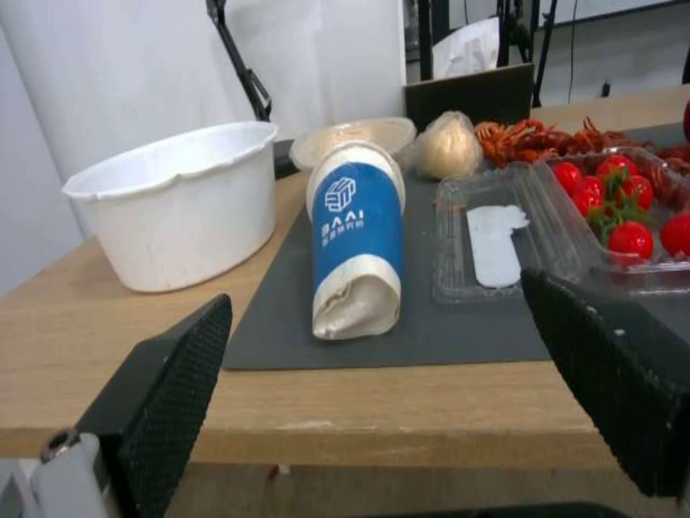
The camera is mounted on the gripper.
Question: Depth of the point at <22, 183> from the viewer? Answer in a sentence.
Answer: Relative to the camera, the point at <22, 183> sits at a depth of 849 mm.

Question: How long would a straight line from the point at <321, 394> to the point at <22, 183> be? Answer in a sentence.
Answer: The point at <321, 394> and the point at <22, 183> sit about 1016 mm from each other.

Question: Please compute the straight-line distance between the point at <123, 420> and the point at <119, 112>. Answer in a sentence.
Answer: As the crow flies, the point at <123, 420> to the point at <119, 112> is 1007 mm.

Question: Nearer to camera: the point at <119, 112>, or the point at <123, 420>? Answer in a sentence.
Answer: Weighing the point at <119, 112> against the point at <123, 420> for camera distance, the nearer is the point at <123, 420>.

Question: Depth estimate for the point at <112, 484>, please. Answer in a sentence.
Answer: Measured from the camera, the point at <112, 484> is 68 mm away.

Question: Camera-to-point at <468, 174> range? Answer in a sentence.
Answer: The image puts the point at <468, 174> at a depth of 456 mm.

